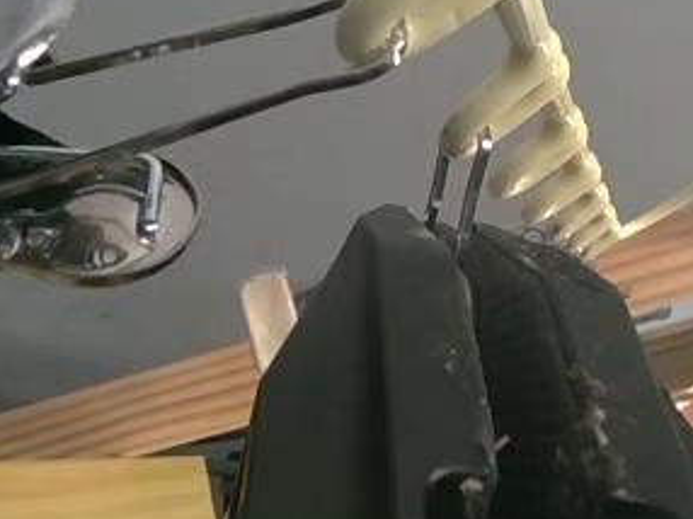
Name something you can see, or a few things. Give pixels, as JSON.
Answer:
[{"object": "clip", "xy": [473, 180]}]

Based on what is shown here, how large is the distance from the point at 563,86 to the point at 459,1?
4.8 cm

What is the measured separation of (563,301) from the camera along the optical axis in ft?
0.252

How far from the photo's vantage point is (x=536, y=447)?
0.225ft

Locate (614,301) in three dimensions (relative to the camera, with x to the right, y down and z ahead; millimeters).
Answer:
(22, 3, 79)

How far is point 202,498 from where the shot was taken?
0.539 m

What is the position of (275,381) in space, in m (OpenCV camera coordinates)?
(-0.006, 0.009, 0.076)

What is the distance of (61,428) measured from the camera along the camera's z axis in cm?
60.7

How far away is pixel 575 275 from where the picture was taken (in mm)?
81

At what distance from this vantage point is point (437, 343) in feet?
0.228

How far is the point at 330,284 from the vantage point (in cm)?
8.1

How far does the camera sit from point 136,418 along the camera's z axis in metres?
0.581
